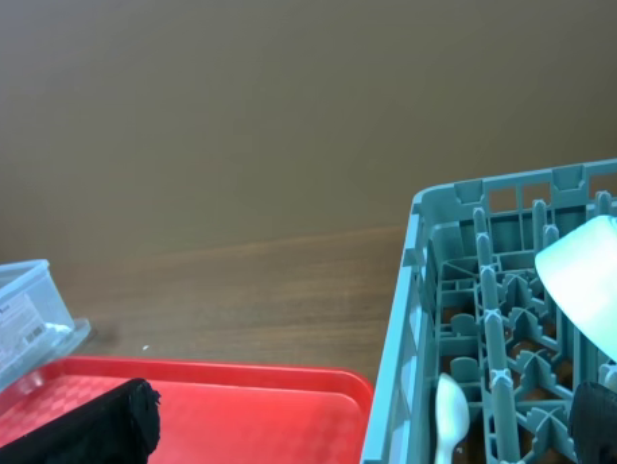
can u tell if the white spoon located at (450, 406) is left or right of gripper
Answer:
right
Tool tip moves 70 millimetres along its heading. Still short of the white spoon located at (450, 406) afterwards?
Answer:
yes
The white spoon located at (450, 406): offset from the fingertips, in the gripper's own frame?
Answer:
53 millimetres right, 136 millimetres down, 134 millimetres forward
